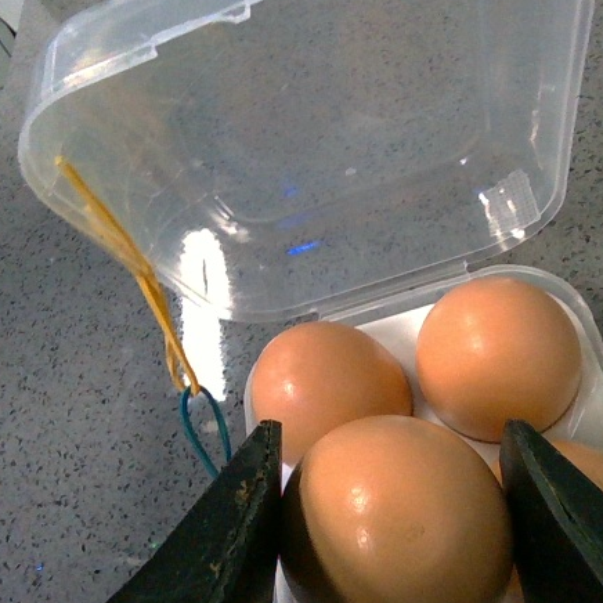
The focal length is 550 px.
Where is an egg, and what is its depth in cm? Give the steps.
Position in the image: (397, 545)
Endpoints: (284, 529), (509, 529)
Size in the image = 509 - 284 = 225 px
Physical size ≈ 3.5 cm
Depth = focal length * physical size / size in the image = 550 * 3.5 / 225 = 8.6 cm
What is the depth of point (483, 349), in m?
0.13
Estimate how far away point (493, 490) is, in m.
0.09
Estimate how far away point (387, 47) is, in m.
0.27
